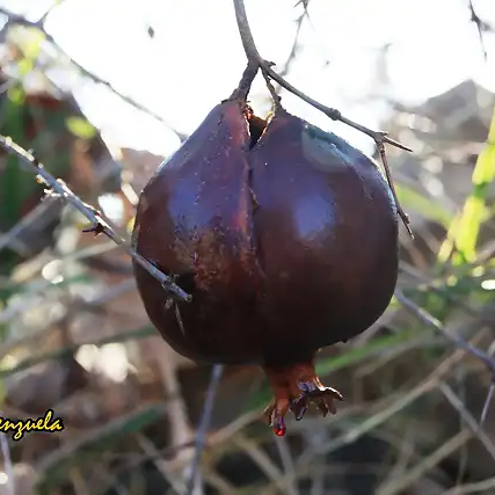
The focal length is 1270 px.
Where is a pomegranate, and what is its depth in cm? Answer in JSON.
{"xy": [267, 247], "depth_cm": 34.5}
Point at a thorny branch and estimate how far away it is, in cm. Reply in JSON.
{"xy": [79, 205], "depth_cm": 37.9}
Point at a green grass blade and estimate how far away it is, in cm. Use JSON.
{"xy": [480, 188], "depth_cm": 55.5}
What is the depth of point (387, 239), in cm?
35.7
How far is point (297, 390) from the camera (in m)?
0.361
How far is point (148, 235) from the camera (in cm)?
35.8
